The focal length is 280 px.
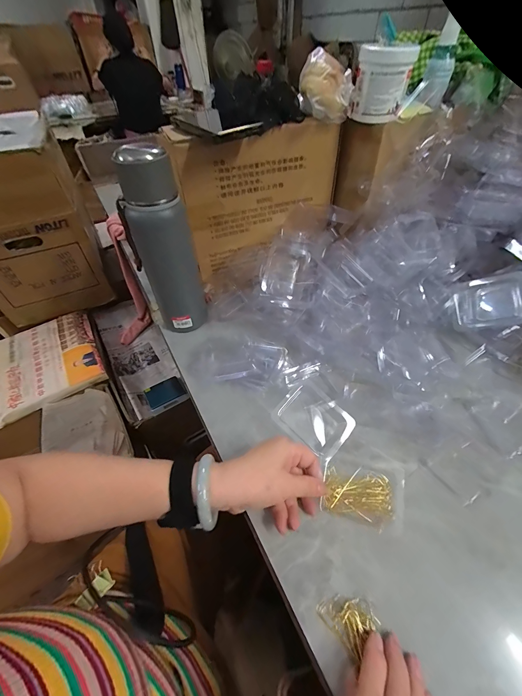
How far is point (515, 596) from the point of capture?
269mm

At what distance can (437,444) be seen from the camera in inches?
14.54

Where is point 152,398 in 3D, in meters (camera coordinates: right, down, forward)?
(-0.320, 0.148, 0.836)

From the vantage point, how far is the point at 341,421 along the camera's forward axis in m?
0.387

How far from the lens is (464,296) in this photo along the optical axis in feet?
1.527

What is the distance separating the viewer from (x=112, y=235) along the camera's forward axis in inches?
32.64

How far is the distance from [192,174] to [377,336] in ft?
1.245

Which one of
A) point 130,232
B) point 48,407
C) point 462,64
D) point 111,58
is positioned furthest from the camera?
point 111,58

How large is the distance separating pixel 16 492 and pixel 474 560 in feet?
1.472

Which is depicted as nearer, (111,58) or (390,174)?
(390,174)

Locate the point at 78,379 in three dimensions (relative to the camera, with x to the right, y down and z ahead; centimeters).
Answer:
(-52.4, 9.0, 81.5)

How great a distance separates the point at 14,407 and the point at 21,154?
657mm

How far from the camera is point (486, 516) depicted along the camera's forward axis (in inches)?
12.41

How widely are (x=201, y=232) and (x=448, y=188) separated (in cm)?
43.0

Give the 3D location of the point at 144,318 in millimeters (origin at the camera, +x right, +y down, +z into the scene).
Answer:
(-431, -109, 1045)

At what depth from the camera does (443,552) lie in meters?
0.297

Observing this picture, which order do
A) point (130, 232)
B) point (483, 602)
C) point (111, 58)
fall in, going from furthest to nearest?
point (111, 58)
point (130, 232)
point (483, 602)

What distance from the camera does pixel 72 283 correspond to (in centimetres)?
96.1

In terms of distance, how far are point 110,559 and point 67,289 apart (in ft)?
2.812

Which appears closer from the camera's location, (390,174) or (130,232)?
(130,232)

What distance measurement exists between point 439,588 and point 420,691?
0.082m

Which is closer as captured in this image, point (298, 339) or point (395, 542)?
point (395, 542)

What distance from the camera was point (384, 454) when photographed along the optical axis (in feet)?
1.173
